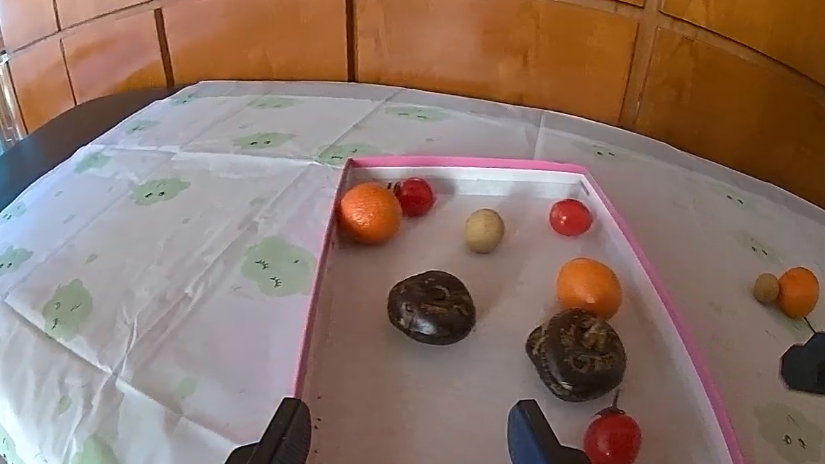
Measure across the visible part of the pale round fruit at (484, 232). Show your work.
Physical size ≈ 2.8 cm
Opposite edges: (484, 208), (484, 253)
Size in the image = 253 − 208 = 45 px
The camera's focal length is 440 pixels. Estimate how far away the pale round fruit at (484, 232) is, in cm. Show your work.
Depth = focal length × physical size / size in the image = 440 × 2.8 / 45 = 27.4 cm
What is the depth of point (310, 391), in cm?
19.1
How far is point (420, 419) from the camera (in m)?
0.19
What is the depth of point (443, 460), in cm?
17.4
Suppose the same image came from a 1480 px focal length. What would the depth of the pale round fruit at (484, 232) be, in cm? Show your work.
Depth = focal length × physical size / size in the image = 1480 × 2.8 / 45 = 92.1 cm
